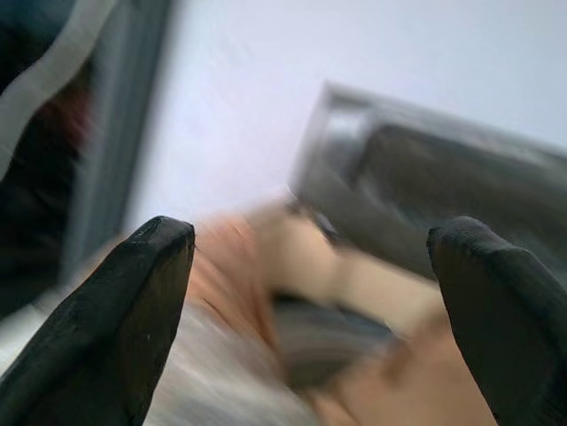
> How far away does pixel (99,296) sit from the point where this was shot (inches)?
2.5 inches
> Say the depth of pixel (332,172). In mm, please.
459 millimetres
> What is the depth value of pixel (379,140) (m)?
0.446 metres
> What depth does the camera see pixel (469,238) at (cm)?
8.4 centimetres
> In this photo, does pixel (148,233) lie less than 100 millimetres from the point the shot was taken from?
yes
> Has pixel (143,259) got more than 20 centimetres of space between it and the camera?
no
